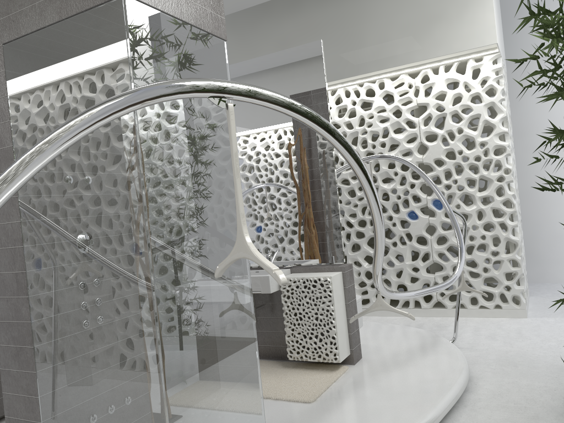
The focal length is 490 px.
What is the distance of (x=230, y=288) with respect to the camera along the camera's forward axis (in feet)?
8.75

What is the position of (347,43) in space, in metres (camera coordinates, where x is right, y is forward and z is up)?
(0.82, 6.12, 2.10)

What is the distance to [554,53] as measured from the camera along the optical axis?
7386mm

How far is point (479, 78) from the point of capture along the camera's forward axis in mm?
5801

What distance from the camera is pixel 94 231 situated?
232cm

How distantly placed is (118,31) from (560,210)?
7.29 metres

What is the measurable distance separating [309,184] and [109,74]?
97.3 inches

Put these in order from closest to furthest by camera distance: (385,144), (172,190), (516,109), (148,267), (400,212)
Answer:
(148,267), (172,190), (400,212), (385,144), (516,109)

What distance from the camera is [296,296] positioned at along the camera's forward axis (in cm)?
411

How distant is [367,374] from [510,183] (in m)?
3.27

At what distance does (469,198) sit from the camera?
275 inches

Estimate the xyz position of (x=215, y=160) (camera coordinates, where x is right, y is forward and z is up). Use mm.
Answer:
(-360, 2649, 276)

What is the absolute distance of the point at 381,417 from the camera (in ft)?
10.3

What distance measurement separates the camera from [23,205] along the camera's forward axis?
2554 millimetres

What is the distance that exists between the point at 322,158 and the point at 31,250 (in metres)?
2.56

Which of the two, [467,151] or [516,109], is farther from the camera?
[516,109]

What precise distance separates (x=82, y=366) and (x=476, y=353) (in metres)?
3.63

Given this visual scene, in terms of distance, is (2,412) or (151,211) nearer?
(151,211)

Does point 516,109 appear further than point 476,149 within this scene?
Yes

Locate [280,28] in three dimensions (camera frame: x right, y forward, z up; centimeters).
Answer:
(-2, 655, 245)

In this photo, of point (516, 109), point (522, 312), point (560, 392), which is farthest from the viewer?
point (516, 109)

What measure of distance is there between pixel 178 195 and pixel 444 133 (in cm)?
452

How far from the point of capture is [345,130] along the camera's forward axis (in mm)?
6609
